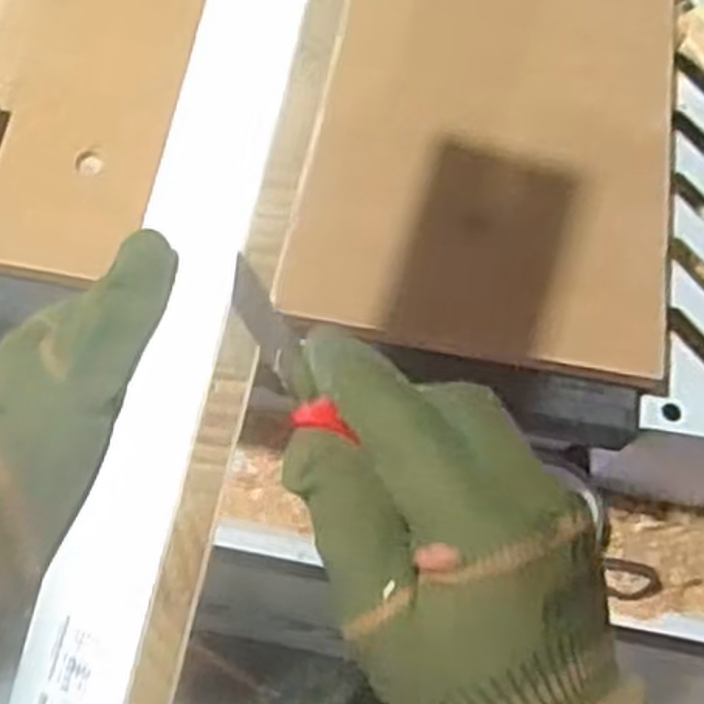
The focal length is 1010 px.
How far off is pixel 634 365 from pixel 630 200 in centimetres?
11.3

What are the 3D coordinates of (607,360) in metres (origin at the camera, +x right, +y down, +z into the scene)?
(0.143, 0.006, 0.612)

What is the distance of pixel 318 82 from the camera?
0.36 metres

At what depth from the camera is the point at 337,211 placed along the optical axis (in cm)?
62.5

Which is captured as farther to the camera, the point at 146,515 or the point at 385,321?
the point at 385,321

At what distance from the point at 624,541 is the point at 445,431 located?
0.44m

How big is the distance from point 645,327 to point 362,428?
349mm

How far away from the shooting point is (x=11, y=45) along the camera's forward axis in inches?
26.14

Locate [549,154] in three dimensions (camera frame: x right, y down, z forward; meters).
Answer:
(0.122, -0.125, 0.674)

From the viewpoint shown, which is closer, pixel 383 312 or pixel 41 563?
pixel 41 563

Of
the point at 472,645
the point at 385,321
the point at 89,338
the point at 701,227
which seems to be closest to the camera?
the point at 472,645

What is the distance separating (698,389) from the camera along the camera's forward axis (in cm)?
64.6

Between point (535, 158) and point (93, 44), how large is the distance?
11.89 inches

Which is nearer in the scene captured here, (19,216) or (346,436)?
(346,436)

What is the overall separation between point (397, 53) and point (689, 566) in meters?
0.40

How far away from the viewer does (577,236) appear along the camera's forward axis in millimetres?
648

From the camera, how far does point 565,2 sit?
730 mm

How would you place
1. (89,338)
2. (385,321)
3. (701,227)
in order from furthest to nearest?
(701,227) → (385,321) → (89,338)

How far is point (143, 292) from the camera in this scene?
1.170 ft

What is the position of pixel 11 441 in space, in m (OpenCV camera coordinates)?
(-0.119, 0.031, 0.339)

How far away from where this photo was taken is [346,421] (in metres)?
0.33

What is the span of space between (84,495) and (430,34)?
455mm

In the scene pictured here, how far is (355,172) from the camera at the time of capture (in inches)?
25.14
